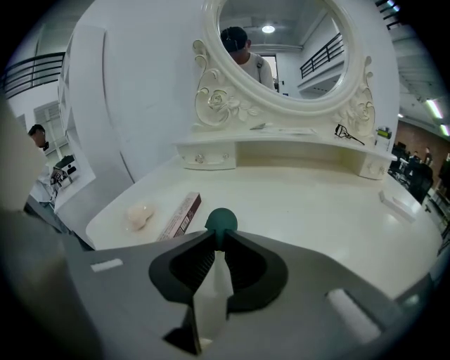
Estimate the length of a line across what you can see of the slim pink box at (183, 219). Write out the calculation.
Actual size ≈ 2.6 cm
Opposite edges: (173, 213), (189, 223)
Size in the image = sqrt((189 - 173)^2 + (223 - 213)^2) = 19 px
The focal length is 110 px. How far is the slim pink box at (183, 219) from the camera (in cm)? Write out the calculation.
Distance = focal length * actual size / size in the image = 110 * 2.6 / 19 = 15.1 cm
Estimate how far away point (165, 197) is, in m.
0.21
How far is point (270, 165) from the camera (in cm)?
28.5
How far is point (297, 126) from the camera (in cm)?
26.7
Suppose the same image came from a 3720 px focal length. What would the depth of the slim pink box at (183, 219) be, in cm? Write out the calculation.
Distance = focal length * actual size / size in the image = 3720 * 2.6 / 19 = 509.1 cm
